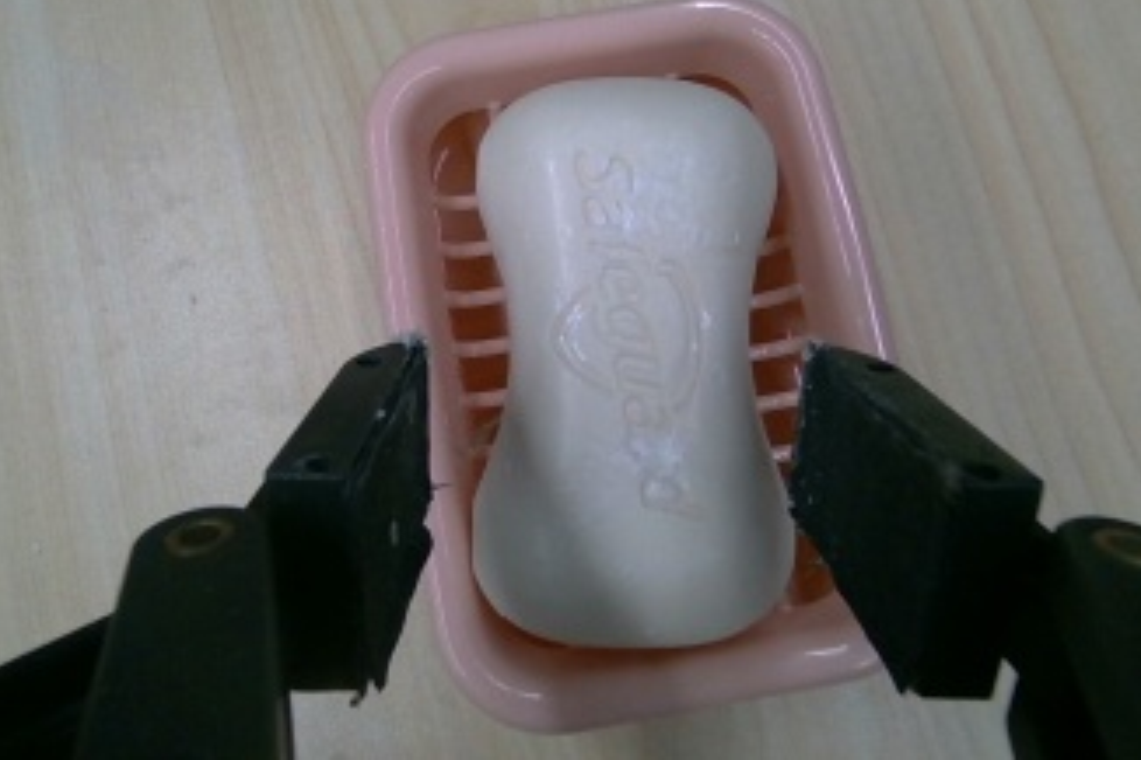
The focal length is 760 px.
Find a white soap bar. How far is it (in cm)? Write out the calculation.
Position in the image: (628, 520)
Edges: (633, 82), (633, 646)
Apparent span = 646 - 82 = 564 px
True span ≈ 9.0 cm
Depth = focal length × true span / apparent span = 760 × 9.0 / 564 = 12.1 cm
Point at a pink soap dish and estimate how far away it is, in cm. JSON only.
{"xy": [712, 40], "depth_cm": 14.3}
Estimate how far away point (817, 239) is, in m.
0.139
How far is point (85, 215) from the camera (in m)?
0.169
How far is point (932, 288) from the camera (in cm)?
16.8
